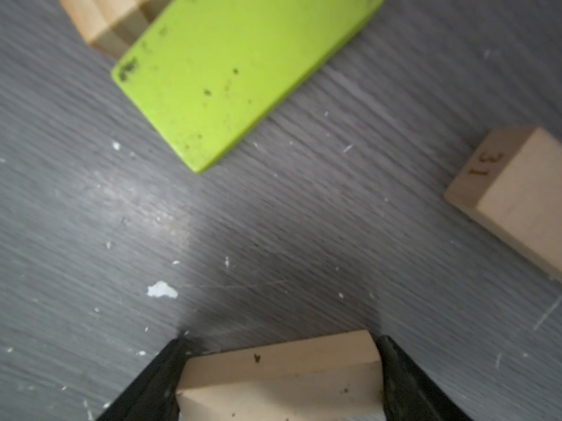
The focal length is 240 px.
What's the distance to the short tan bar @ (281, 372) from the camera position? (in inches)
3.2 inches
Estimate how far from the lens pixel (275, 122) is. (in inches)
2.9 inches
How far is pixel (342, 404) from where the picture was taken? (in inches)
3.2 inches
